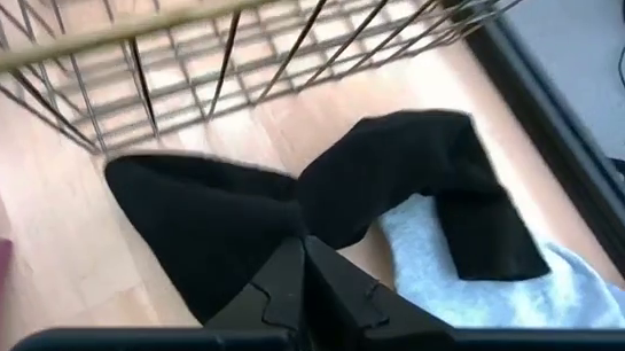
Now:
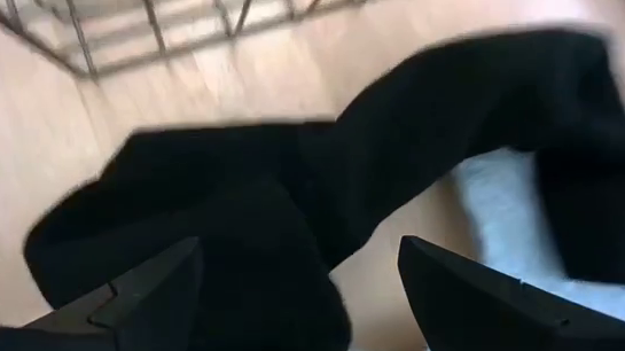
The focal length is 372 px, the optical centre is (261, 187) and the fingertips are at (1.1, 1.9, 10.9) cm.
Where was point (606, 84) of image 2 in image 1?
[473, 142]
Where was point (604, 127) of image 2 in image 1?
[474, 171]
